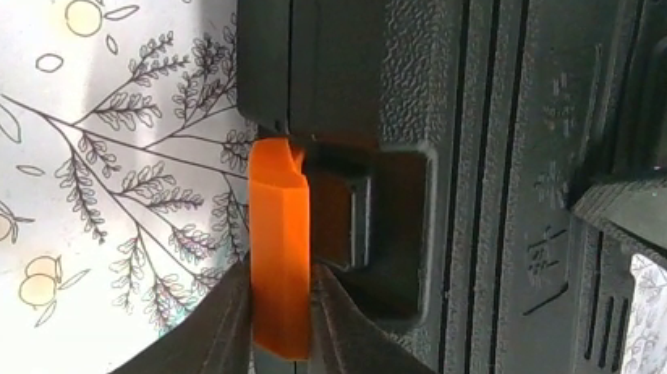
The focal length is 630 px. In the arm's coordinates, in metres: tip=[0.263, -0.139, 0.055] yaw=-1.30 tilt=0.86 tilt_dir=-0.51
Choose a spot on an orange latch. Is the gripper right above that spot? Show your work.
Orange latch: at (279, 190)
Going straight down, the gripper lands at: (181, 223)
Error right in the picture: about -0.010 m (measured in the arm's xy plane; from this camera angle, the point appears right of the landing spot)
Error up in the picture: about 0.026 m
Picture right, in the arm's axes = (cos(yaw), sin(yaw)) = (cos(-1.30), sin(-1.30)) = (0.267, -0.964)
Picture up, in the arm's axes = (-sin(yaw), cos(yaw)) = (0.964, 0.267)
Move = error right * picture right + error up * picture up = -0.010 * (0.267, -0.964) + 0.026 * (0.964, 0.267) = (0.022, 0.017) m
New position = tip + move = (0.263, -0.139) + (0.022, 0.017) = (0.285, -0.122) m
Distance to move = sqrt(0.022^2 + 0.017^2) = 0.028 m
Lined up (within 0.02 m)? 0.028 >= 0.02, so no
